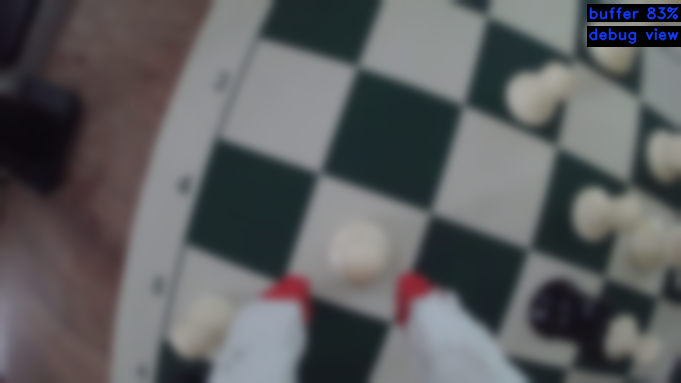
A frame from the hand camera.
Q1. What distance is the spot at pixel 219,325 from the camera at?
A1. 12.7 centimeters.

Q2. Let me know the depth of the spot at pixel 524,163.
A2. 13.8 centimeters.

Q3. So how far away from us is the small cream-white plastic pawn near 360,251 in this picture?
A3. 13.3 centimeters.

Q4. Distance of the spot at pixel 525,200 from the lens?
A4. 13.8 centimeters.

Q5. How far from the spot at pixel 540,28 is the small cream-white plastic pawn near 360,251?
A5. 10.5 centimeters.

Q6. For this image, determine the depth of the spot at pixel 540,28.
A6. 13.8 centimeters.

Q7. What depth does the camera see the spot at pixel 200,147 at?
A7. 13.7 centimeters.

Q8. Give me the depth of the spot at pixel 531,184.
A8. 13.8 centimeters.

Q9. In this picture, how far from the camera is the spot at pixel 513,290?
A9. 13.7 centimeters.

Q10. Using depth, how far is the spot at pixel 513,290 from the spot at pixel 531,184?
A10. 3.7 centimeters.

